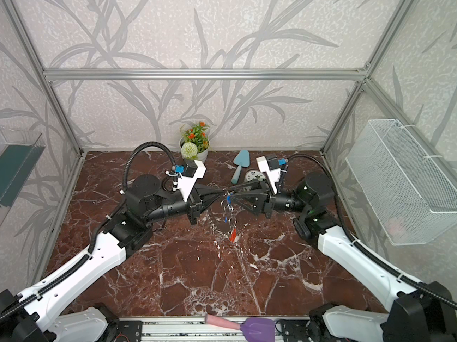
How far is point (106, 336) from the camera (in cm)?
65.2
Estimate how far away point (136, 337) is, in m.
0.739
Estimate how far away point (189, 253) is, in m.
0.911
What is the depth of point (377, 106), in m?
0.899
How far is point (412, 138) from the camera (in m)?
0.761
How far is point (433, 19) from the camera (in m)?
0.731
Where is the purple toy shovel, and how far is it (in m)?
(260, 332), 0.752 m
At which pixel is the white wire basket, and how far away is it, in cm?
(409, 205), 79.0 cm
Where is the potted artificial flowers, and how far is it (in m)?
(194, 144), 1.051 m
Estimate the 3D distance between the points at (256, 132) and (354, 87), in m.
0.420
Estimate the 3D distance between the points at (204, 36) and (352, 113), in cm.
69.3
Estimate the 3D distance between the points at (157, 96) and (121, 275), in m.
0.696
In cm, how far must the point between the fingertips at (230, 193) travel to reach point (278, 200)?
11.8
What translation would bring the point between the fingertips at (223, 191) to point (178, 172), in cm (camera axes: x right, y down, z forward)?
-10.5, -4.7, -7.5
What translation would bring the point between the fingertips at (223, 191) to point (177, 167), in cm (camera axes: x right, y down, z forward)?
-10.7, -5.8, -9.0
